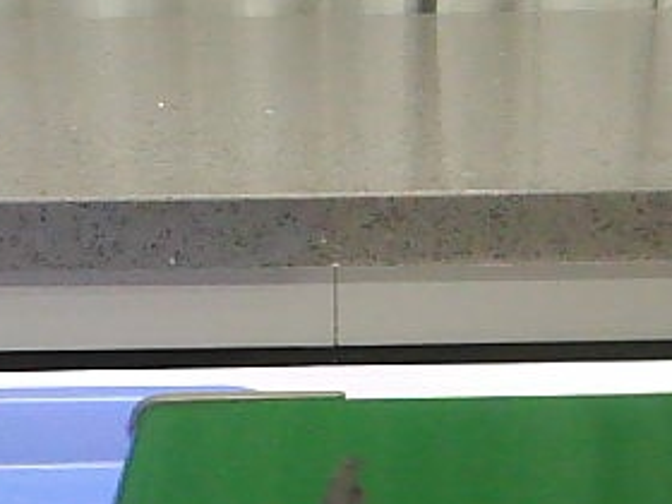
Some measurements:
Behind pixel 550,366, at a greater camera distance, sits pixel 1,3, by 55 centimeters.
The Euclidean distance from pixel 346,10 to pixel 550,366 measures 62 centimeters.
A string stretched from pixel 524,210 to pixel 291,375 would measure 15 centimeters.
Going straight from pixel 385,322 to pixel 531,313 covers 8 centimeters.
